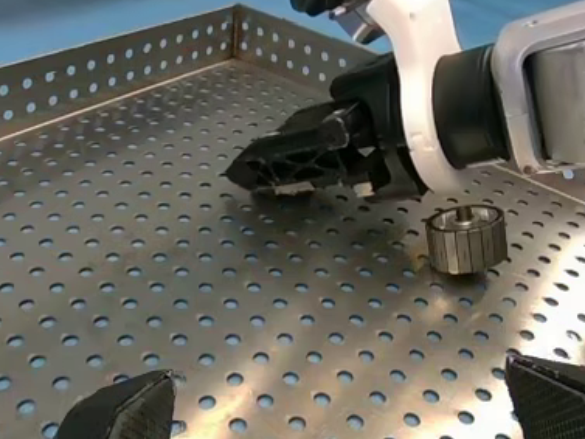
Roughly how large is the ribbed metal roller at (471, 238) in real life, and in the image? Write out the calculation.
Real span ≈ 3.4 cm
Opposite edges: (428, 242), (505, 236)
Span in the image = √((505 − 428)² + (242 − 236)²) = 77 px
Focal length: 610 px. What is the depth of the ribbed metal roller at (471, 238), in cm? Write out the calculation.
Depth = focal length × real span / span in the image = 610 × 3.4 / 77 = 26.9 cm
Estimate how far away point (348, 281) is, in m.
0.271
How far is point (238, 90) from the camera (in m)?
0.400
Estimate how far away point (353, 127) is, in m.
0.268
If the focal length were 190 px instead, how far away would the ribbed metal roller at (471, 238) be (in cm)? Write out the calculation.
Depth = focal length × real span / span in the image = 190 × 3.4 / 77 = 8.4 cm
